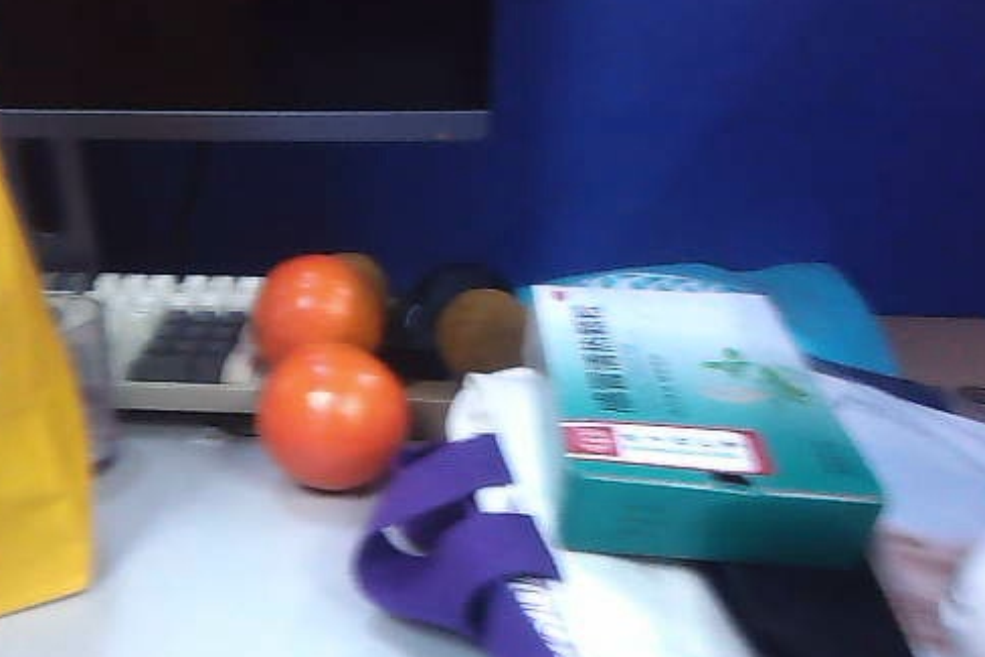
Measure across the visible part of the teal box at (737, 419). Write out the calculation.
Real size ≈ 10.8 cm
Endpoints: (555, 423), (838, 418)
Size in pixels = √((838 − 555)² + (423 − 418)²) = 283 px
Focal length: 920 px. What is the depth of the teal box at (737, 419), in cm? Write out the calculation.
Distance = focal length × real size ÷ size in pixels = 920 × 10.8 ÷ 283 = 35.1 cm
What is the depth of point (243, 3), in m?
0.486
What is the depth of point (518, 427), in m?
0.397
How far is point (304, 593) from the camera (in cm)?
41.0
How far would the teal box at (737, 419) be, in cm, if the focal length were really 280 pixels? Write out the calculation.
Distance = focal length × real size ÷ size in pixels = 280 × 10.8 ÷ 283 = 10.7 cm
